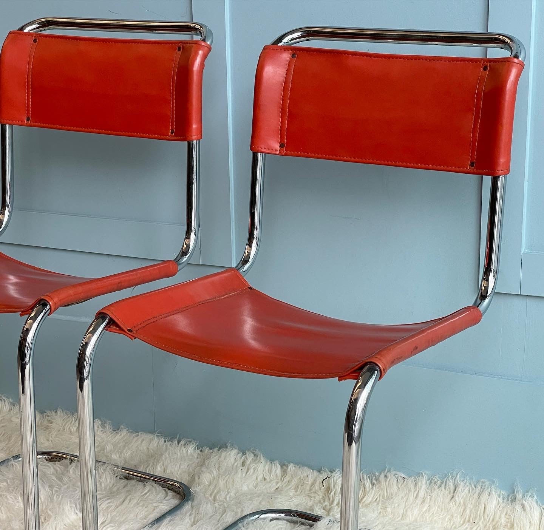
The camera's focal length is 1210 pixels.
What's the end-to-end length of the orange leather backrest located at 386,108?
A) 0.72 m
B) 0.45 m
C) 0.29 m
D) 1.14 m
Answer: B
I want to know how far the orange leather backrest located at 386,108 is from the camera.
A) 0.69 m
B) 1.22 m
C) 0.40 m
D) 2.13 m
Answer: D
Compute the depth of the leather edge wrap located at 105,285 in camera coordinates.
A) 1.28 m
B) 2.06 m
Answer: B
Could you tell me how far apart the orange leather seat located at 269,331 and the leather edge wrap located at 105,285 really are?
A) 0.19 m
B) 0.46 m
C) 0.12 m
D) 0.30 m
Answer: D
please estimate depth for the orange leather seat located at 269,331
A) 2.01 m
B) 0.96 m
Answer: A
